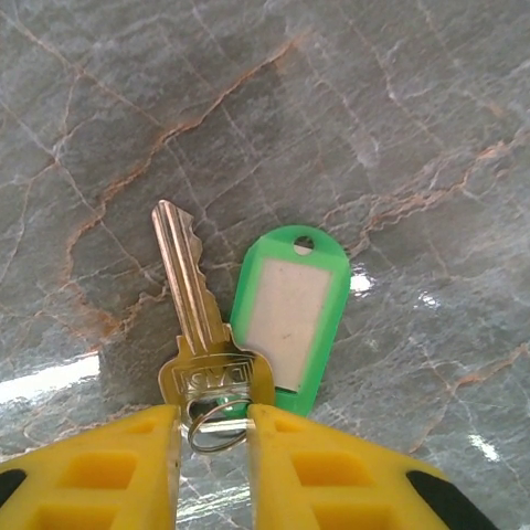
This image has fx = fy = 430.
For a student exercise: find the displacement, in the gripper frame, from the fingertips to the green-tagged key @ (x=188, y=287). Report lengths in centimetres.
It needs 0.6 centimeters left, 2.9 centimeters up and 0.8 centimeters forward.
